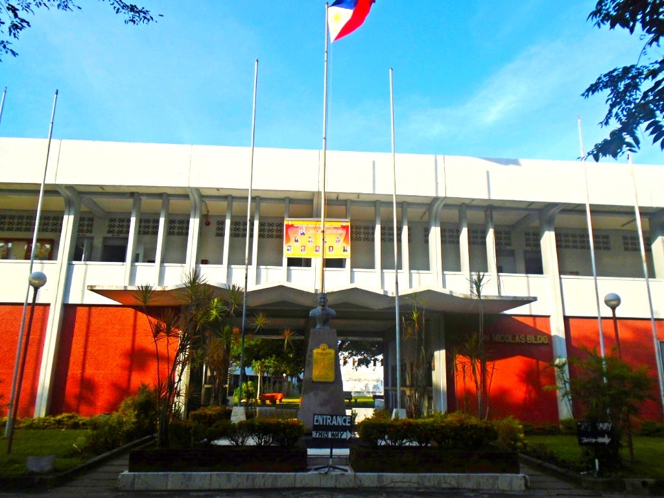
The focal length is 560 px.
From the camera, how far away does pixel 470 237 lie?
19.6 m

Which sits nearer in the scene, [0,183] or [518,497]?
[518,497]

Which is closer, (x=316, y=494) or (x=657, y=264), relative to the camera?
(x=316, y=494)

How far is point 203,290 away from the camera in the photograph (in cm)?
1008

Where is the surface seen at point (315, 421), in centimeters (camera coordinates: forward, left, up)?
(809, 24, -251)

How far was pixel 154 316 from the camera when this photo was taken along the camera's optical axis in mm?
17109

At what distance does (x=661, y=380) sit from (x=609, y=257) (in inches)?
194

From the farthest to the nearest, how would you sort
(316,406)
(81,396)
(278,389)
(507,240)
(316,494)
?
1. (278,389)
2. (507,240)
3. (81,396)
4. (316,406)
5. (316,494)

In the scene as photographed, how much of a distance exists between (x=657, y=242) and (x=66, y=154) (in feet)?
63.4

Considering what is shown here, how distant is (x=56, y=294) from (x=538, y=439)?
14.3 metres

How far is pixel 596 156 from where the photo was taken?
6.23 metres

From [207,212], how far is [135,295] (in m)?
6.18

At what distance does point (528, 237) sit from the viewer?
64.9 ft

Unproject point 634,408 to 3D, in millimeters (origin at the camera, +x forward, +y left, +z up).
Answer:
(9047, -4916, -2598)

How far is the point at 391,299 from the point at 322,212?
3.12m

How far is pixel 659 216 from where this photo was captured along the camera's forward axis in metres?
18.6

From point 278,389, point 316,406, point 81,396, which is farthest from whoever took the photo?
point 278,389

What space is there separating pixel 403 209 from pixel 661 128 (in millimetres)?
12519

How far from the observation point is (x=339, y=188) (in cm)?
1745

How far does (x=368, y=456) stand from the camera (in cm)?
811

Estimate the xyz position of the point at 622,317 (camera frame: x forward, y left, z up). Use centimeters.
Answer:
(1783, -931, -219)

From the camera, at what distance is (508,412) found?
55.4 feet
